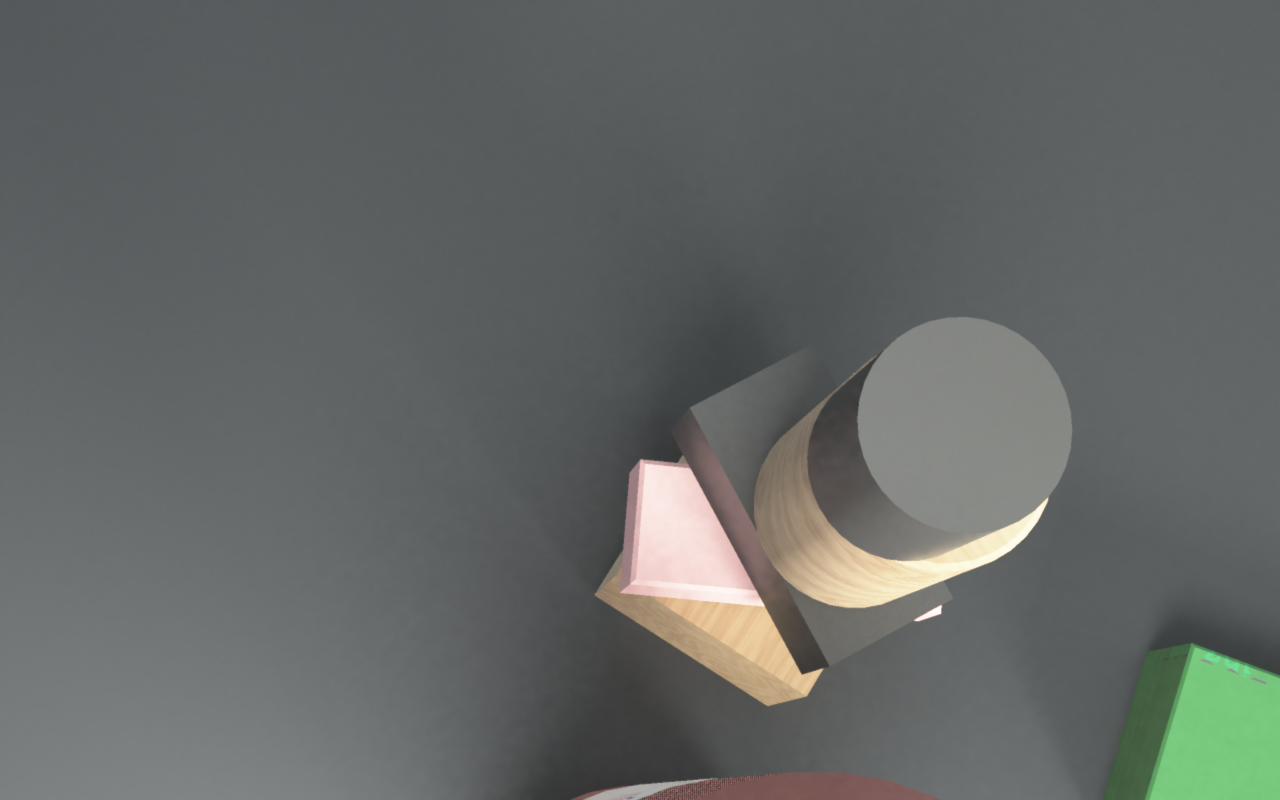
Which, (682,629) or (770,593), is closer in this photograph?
(770,593)

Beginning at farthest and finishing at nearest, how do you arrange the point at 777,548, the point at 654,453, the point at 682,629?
the point at 654,453, the point at 682,629, the point at 777,548

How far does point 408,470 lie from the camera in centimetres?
58.1

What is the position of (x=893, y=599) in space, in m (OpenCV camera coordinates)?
(0.051, 0.040, 0.469)

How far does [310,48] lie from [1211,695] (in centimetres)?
27.9

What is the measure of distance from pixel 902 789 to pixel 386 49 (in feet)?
1.02

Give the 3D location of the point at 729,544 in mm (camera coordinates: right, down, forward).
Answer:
(20, 32, 512)

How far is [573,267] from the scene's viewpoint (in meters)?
0.60

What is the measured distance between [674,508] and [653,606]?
1.55 inches

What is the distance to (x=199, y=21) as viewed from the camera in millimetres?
595

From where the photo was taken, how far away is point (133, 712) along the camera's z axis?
0.56m

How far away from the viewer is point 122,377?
577 millimetres

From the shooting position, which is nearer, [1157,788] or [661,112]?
[1157,788]

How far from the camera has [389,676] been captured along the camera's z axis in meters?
0.57

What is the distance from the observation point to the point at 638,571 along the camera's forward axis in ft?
1.67

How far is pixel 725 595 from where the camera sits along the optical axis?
0.52m

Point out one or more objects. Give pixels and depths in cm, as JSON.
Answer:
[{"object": "cylinder", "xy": [940, 440], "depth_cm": 36.6}]

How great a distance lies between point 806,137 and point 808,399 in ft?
0.46
